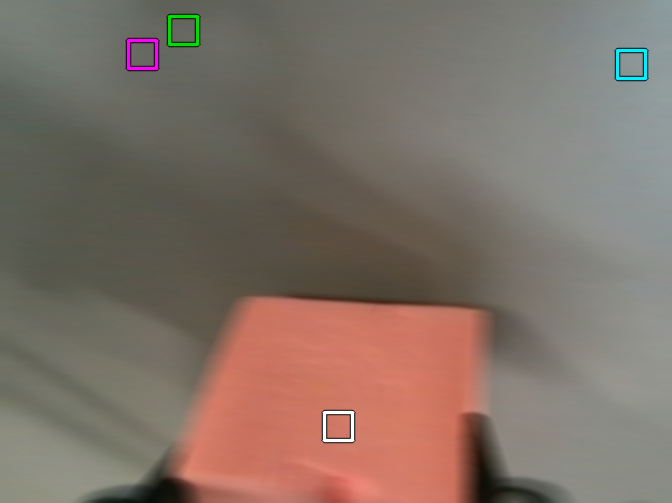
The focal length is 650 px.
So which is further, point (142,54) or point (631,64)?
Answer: point (142,54)
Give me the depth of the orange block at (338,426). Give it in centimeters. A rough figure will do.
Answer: 14
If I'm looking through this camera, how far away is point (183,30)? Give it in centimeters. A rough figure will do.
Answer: 16
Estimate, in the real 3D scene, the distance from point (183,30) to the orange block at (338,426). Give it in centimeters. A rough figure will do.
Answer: 10
